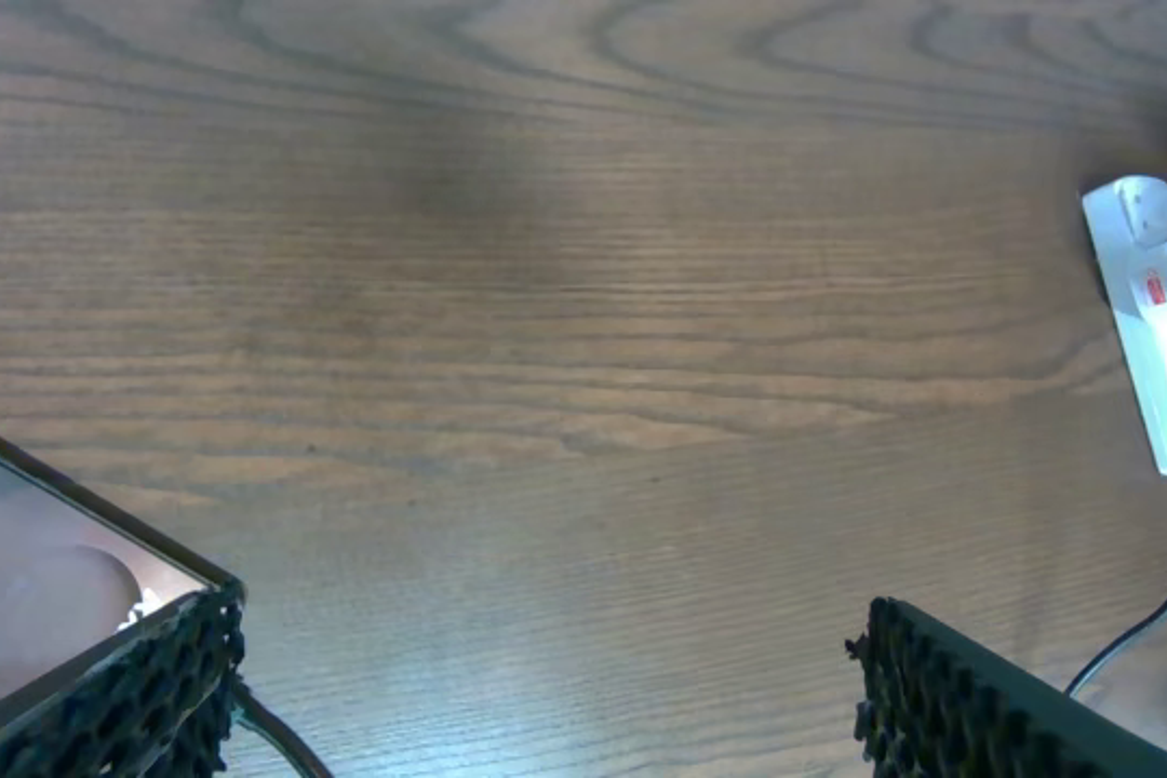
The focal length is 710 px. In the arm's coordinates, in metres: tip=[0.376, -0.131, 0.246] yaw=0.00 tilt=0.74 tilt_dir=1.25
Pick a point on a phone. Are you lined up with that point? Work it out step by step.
Phone: pixel (20, 569)
Going straight down, the gripper lands at: (412, 578)
Gap right in the picture ≈ -0.159 m
Gap up in the picture ≈ 0.002 m
Picture right, in the arm's axes = (cos(yaw), sin(yaw)) = (cos(0.00), sin(0.00)) = (1.000, 0.000)
Picture up, in the arm's axes = (-sin(yaw), cos(yaw)) = (0.000, 1.000)
Move = gap right · picture right + gap up · picture up = -0.159 · (1.000, 0.000) + 0.002 · (0.000, 1.000) = (-0.159, 0.002) m
Goal = tip + move = (0.376, -0.131) + (-0.159, 0.002) = (0.217, -0.129) m
Length of the move = √((-0.159)² + 0.002²) = 0.159 m
Lined up (within 0.02 m)? 0.159 ≥ 0.02, so no
